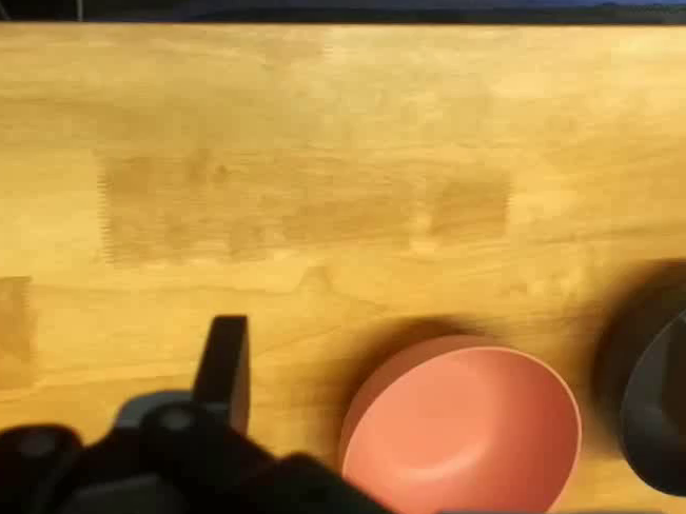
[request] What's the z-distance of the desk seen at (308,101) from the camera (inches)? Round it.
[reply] 19 inches
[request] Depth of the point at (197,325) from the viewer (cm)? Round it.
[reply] 51 centimetres
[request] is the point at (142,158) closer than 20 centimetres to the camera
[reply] no
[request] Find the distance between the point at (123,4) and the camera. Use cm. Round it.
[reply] 124 centimetres
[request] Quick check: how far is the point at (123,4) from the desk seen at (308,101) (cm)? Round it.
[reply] 88 centimetres
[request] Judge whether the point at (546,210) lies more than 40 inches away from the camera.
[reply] no
